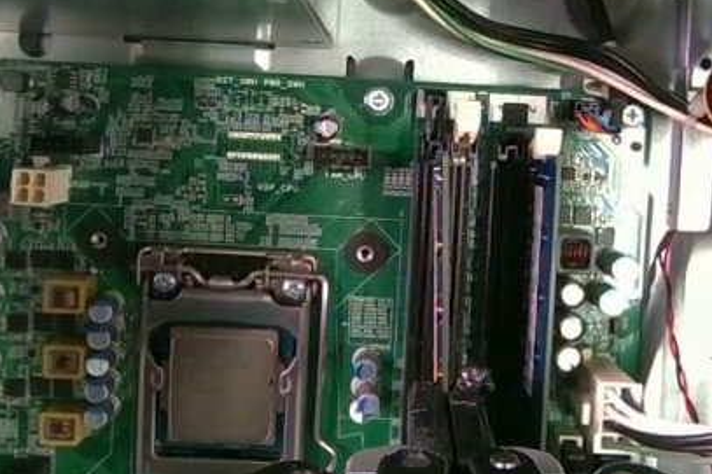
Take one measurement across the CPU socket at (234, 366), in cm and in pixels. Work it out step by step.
Physical size ≈ 4.6 cm
Opposite edges: (141, 366), (309, 367)
Size in the image = sqrt((309 - 141)^2 + (367 - 366)^2) = 168 px
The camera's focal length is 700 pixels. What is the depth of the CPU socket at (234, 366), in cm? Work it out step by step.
Depth = focal length * physical size / size in the image = 700 * 4.6 / 168 = 19.2 cm
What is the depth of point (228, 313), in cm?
19.2
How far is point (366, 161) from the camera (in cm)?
19.7
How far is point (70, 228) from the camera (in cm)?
19.5
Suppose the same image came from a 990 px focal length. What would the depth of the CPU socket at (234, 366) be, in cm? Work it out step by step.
Depth = focal length * physical size / size in the image = 990 * 4.6 / 168 = 27.1 cm
